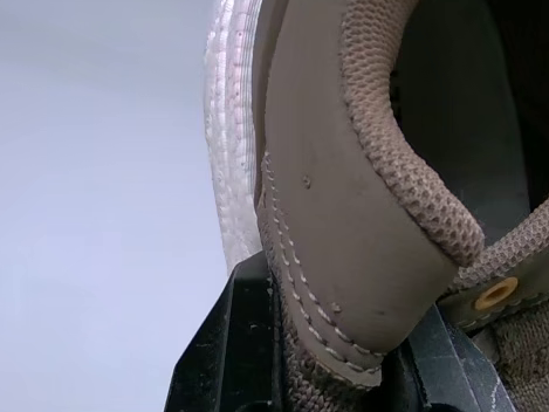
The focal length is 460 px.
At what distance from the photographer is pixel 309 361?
62 mm

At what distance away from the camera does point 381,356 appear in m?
0.061

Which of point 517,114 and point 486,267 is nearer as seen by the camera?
point 486,267

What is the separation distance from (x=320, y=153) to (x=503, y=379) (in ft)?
0.172

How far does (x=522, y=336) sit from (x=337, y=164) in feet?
0.151

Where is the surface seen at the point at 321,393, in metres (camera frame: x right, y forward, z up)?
(0.006, 0.062, -0.026)

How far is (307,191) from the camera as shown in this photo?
0.212 ft

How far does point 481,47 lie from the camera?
99mm

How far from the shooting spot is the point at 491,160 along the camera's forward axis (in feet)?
0.338

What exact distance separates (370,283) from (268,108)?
0.033 metres

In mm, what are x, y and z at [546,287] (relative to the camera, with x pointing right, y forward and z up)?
(42, 71, -13)

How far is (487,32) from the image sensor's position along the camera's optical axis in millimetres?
97

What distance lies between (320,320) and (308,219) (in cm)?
1.4

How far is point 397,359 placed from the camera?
0.062 m

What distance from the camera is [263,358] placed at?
0.059 metres

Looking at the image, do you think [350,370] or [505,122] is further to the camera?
[505,122]

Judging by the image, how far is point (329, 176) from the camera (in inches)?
2.41

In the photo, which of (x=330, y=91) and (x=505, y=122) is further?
(x=505, y=122)

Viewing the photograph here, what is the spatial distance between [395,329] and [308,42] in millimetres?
41

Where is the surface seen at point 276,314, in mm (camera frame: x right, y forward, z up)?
(0, 67, -16)
